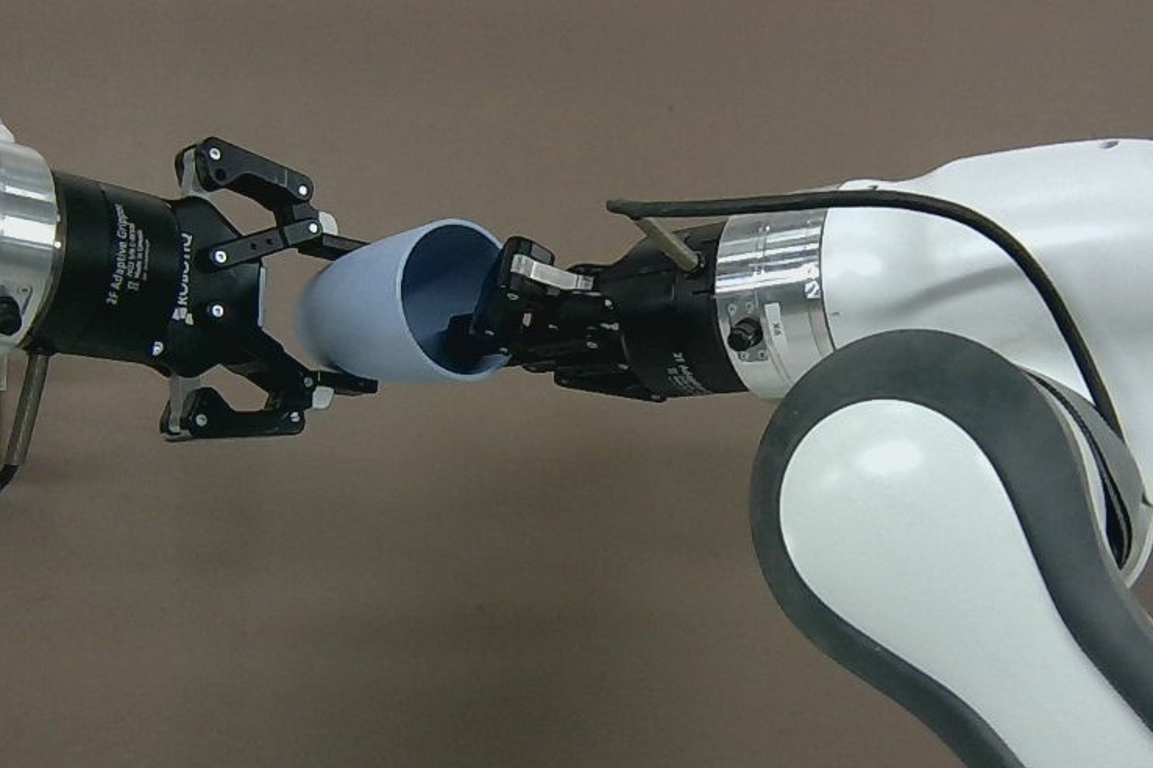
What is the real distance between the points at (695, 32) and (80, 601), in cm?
66.7
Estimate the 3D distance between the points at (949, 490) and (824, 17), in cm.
68.4
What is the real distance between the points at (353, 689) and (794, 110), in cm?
58.4
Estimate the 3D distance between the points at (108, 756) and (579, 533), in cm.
39.7
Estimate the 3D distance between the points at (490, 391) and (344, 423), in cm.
12.0
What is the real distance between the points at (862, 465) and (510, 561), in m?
0.587
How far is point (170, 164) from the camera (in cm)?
85.6
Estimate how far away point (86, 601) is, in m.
0.828
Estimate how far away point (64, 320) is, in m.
0.424
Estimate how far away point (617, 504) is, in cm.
84.3
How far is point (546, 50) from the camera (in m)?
0.877
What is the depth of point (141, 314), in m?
0.442
